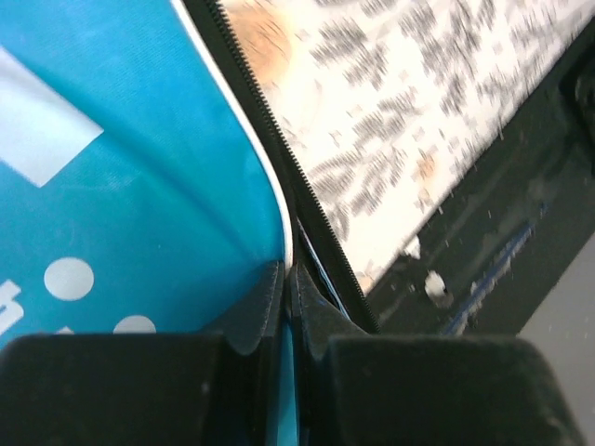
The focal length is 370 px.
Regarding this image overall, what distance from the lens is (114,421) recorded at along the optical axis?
0.095 ft

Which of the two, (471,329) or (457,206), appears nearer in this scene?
(457,206)

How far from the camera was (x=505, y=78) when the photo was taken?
183mm

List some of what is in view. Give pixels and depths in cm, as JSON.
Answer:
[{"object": "open black zipper", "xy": [307, 186], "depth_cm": 15.2}, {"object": "cover", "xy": [140, 139], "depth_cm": 12.9}]

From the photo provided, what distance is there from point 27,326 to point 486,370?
157mm

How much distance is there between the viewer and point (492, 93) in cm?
18.2

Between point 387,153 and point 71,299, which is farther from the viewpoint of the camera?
point 387,153

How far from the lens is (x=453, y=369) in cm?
3.2

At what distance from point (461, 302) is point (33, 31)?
229 mm

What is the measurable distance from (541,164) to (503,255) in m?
0.057

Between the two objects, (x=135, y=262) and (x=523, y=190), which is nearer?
(x=135, y=262)

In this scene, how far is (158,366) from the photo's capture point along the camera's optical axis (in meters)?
0.033

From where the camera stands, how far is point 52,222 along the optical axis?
5.05 inches

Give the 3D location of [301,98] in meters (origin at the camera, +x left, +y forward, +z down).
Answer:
(-0.005, 0.144, -0.051)

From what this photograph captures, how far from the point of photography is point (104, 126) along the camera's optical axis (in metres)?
0.125

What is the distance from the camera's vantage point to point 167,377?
0.035 meters

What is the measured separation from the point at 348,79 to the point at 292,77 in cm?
2.5

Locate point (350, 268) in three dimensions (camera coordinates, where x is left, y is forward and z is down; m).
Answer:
(-0.029, 0.173, 0.020)
